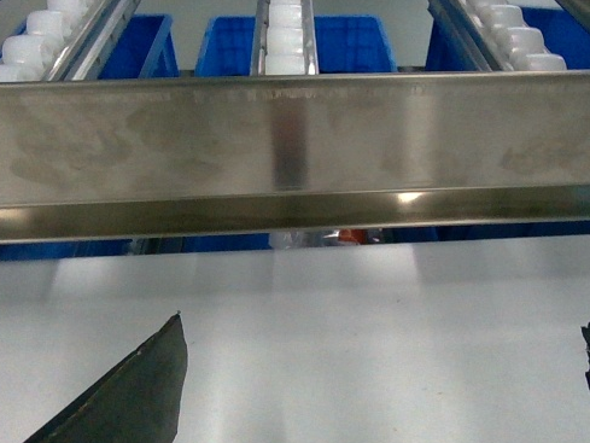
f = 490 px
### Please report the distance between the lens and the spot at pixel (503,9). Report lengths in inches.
Around 13.2 inches.

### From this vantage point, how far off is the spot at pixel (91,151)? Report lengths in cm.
Roughly 23.4 centimeters.

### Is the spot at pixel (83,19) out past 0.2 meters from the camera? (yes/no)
Yes.

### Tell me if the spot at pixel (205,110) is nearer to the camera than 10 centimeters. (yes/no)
No.

